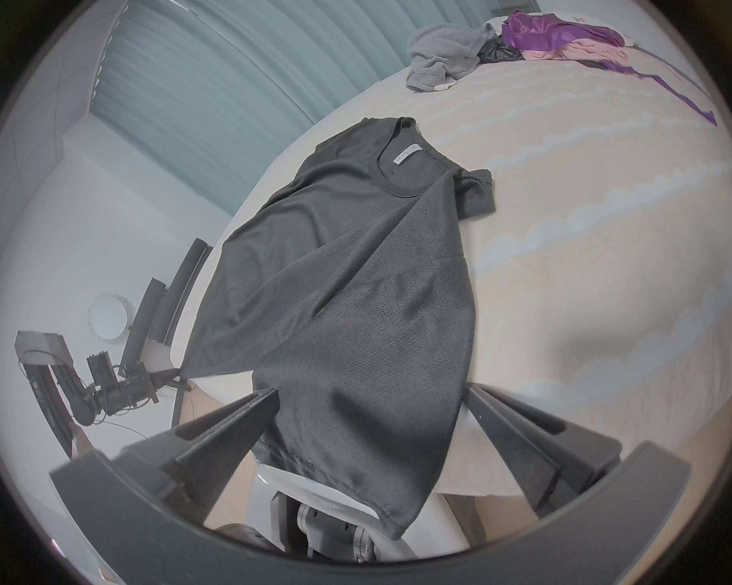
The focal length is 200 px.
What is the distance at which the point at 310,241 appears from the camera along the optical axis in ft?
0.677

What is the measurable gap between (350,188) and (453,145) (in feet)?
0.388

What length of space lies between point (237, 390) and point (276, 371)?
10.2 centimetres

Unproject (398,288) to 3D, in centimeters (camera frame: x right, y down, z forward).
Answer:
(1.9, -0.2, 11.4)

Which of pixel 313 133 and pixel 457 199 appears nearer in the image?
pixel 457 199

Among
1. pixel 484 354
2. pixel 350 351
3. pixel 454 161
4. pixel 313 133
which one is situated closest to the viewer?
pixel 484 354

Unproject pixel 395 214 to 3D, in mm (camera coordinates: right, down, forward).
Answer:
(22, -57, 141)

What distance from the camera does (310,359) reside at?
0.121m

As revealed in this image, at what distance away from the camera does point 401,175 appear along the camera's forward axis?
0.169 meters

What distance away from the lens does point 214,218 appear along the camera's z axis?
6.556 ft

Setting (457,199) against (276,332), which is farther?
(276,332)

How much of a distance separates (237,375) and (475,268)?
9.94 inches

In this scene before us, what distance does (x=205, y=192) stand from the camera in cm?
183.2

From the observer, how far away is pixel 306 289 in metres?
0.177

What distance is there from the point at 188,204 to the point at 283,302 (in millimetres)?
2714

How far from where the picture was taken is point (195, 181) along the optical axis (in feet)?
5.490

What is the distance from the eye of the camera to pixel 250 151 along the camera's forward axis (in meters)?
1.451

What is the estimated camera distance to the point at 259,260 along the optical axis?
0.280 m

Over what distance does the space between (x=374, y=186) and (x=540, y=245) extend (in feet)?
0.505

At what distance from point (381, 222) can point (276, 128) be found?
187.3cm

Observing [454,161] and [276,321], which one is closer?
[454,161]

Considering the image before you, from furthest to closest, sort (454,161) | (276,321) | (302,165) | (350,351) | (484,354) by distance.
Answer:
1. (302,165)
2. (276,321)
3. (454,161)
4. (350,351)
5. (484,354)

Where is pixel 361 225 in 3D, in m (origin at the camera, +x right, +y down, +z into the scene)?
(-0.004, -0.058, 0.166)
